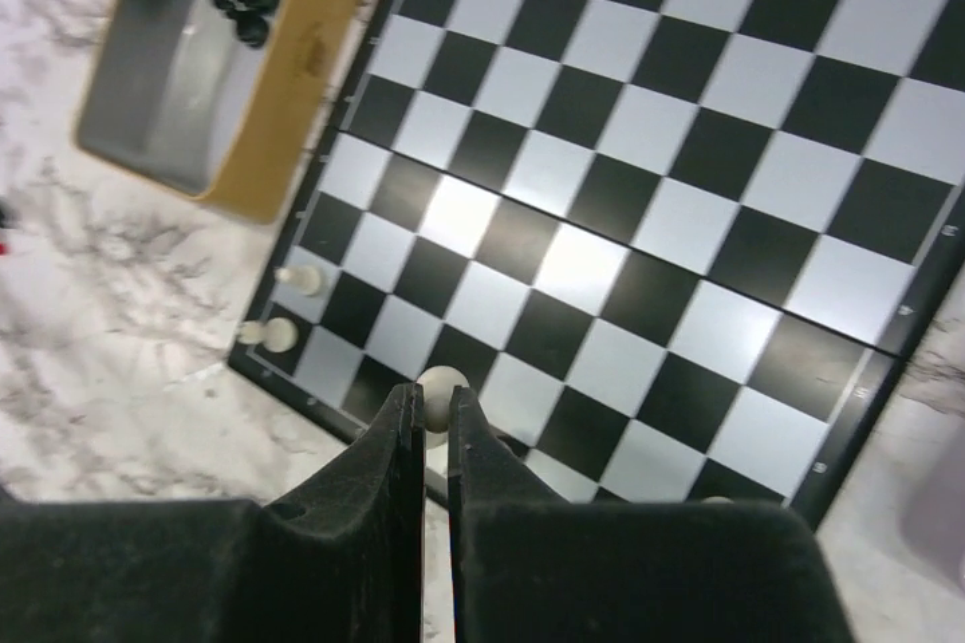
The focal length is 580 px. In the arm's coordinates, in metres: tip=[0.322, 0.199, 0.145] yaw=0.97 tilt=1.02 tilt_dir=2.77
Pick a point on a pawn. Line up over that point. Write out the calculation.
Pawn: pixel (300, 277)
Spot straight below the gripper: (539, 395)
Gap right in the image ≈ -0.118 m
Gap up in the image ≈ 0.059 m
Image right, in the arm's axes = (cos(yaw), sin(yaw)) = (cos(0.97), sin(0.97)) = (0.565, 0.825)
Image up, in the arm's axes = (-sin(yaw), cos(yaw)) = (-0.825, 0.565)
Move = gap right × image right + gap up × image up = -0.118 × (0.565, 0.825) + 0.059 × (-0.825, 0.565) = (-0.115, -0.064) m
Target = tip + move = (0.322, 0.199) + (-0.115, -0.064) = (0.207, 0.135) m
Distance to move = √((-0.115)² + (-0.064)²) = 0.132 m
Lined up to begin with (within 0.02 m)? 0.132 ≥ 0.02, so no
